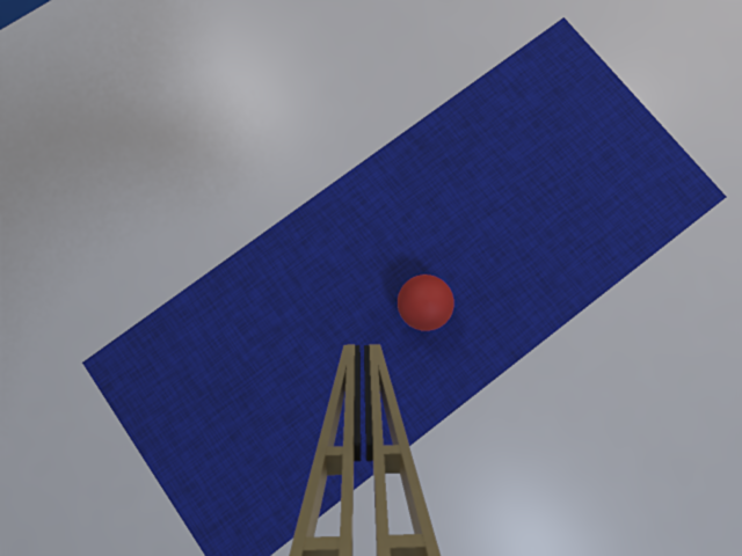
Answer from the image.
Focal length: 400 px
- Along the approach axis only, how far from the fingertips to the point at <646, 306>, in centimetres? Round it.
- 19 cm
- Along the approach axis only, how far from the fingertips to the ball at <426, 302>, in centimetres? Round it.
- 16 cm
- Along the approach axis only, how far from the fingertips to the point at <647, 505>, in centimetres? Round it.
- 10 cm
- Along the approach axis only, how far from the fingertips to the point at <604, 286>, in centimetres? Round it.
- 20 cm
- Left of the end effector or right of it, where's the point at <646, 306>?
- Right
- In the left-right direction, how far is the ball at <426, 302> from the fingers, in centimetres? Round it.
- Right 5 cm
